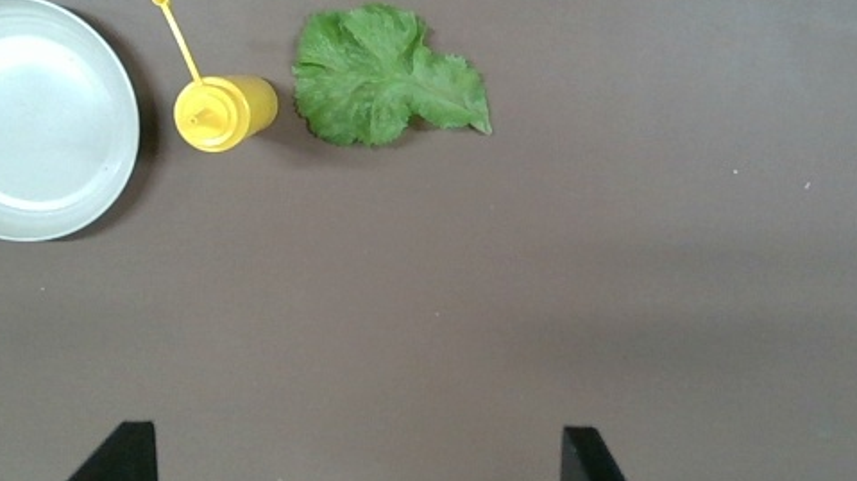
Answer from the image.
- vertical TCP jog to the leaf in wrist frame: 10.9cm up
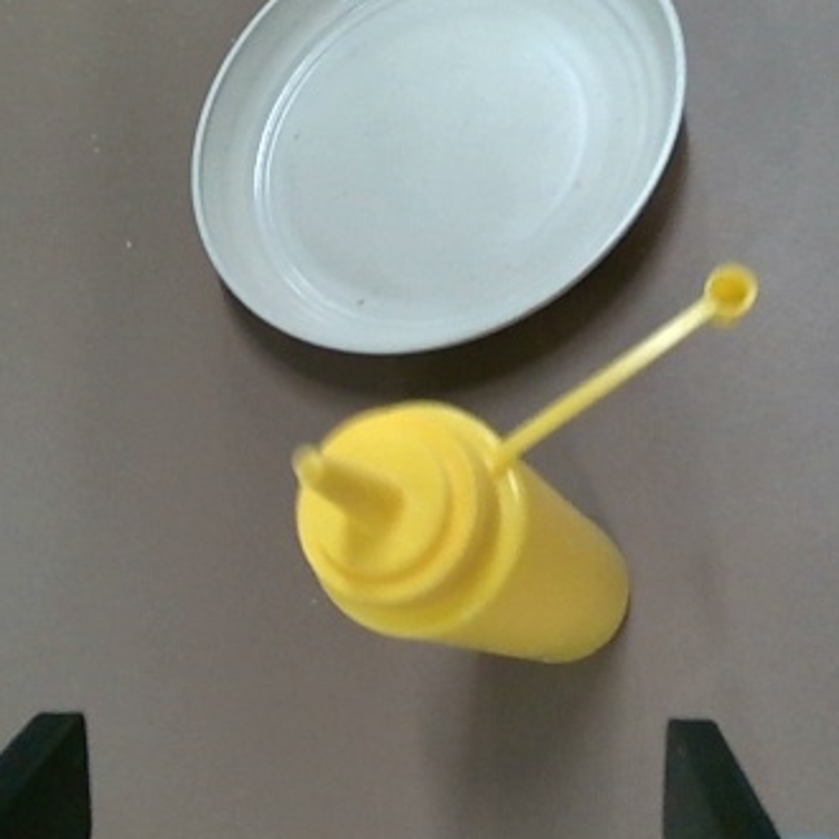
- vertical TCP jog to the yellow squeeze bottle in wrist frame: 2.9cm up
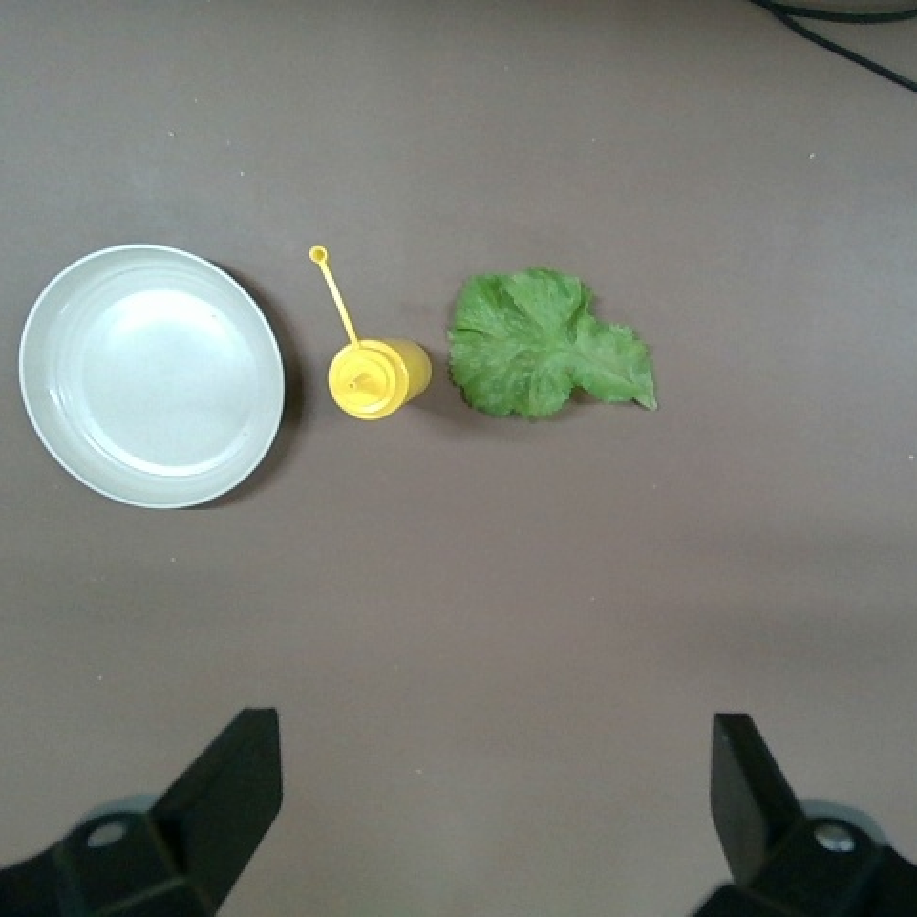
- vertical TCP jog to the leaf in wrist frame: 10.6cm up
